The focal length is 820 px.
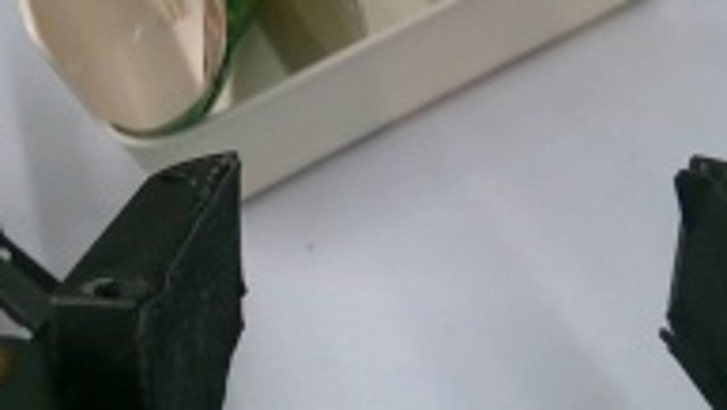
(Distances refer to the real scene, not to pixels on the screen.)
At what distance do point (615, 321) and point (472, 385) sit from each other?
0.151 ft

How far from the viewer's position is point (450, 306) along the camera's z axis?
0.256 metres

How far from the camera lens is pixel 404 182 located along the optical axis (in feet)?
0.950

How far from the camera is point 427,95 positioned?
30.0 centimetres

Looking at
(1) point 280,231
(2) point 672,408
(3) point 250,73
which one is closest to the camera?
(2) point 672,408

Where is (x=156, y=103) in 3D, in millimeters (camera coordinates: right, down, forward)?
(-86, -43, 340)

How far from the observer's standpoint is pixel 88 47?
1.058 feet

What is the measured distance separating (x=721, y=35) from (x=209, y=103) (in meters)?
0.188

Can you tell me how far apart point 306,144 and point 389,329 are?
0.073m

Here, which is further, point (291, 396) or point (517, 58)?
point (517, 58)

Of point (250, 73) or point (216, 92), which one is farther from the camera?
point (250, 73)

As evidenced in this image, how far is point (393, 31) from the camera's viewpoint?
0.263m

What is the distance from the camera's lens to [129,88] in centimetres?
34.0

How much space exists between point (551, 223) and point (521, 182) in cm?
2.0

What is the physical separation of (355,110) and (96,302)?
220 mm

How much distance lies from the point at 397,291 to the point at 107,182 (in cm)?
13.1

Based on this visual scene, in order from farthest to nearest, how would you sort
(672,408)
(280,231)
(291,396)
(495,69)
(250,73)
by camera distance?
(250,73), (495,69), (280,231), (291,396), (672,408)

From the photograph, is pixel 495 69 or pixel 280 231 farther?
pixel 495 69

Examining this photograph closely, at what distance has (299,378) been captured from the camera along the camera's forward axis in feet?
0.831

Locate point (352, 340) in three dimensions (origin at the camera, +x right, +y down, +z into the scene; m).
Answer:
(-0.003, 0.042, 0.257)

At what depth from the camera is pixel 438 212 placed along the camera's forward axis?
27.9 cm

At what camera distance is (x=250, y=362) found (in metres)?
0.260

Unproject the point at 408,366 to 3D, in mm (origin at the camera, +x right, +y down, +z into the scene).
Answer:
(14, 48, 247)
